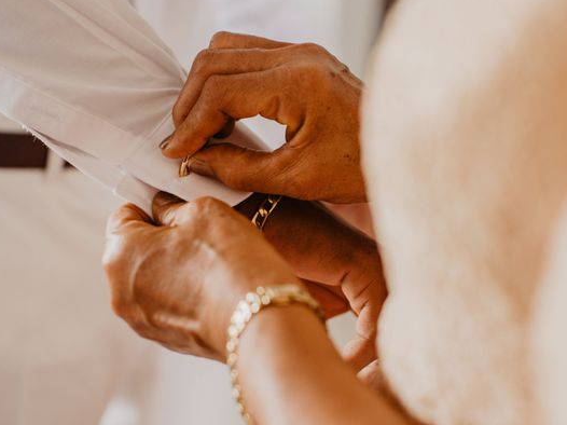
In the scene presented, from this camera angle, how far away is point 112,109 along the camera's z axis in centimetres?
76

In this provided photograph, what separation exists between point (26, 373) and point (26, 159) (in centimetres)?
25

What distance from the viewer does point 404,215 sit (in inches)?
17.6

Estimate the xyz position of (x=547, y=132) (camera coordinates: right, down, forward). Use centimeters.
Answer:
(12, -4, 37)

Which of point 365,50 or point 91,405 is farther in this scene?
point 365,50

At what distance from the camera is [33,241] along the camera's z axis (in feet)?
3.15

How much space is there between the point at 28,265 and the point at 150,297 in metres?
0.42

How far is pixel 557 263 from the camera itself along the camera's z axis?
0.34 m

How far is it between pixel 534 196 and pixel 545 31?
0.25ft

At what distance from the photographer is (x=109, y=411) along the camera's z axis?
49.0 inches

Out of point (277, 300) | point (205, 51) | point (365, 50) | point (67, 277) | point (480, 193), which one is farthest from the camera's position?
point (365, 50)

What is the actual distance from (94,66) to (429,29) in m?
0.42

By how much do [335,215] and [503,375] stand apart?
18.5 inches

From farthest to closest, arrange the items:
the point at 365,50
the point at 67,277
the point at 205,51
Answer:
the point at 365,50
the point at 67,277
the point at 205,51

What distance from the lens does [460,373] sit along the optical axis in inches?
16.7

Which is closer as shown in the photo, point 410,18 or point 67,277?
point 410,18

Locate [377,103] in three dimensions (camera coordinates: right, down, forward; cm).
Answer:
(5, -6, 45)

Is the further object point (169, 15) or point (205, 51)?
point (169, 15)

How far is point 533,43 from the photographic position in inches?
15.0

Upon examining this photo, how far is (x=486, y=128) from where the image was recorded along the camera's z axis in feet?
1.29

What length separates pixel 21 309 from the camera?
0.95 m

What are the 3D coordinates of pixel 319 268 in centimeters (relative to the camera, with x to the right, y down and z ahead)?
(4, 6, 84)

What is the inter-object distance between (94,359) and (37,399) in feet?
0.27
